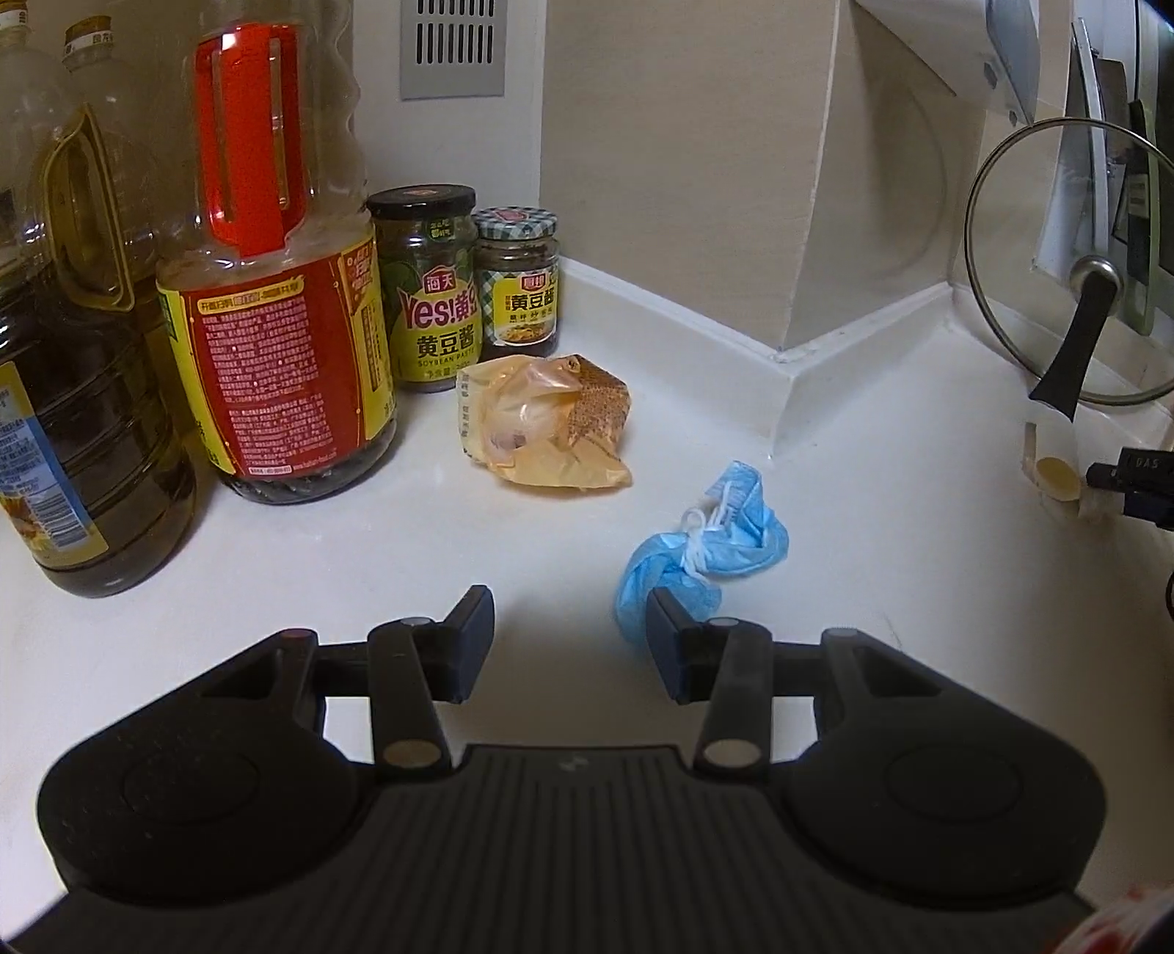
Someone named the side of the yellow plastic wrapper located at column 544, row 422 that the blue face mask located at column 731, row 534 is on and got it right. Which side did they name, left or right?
Right.
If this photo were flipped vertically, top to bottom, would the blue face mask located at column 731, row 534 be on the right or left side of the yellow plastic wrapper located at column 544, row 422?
Right.
